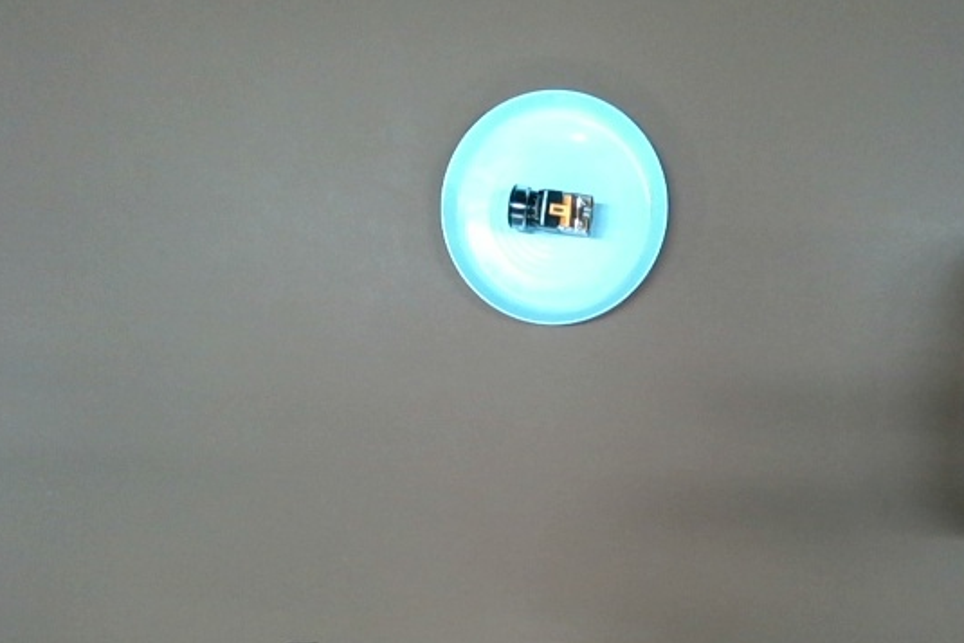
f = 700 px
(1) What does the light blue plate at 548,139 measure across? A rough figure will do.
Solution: I'd say 18 cm.
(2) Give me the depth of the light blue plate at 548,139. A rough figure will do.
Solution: 57 cm from the camera.
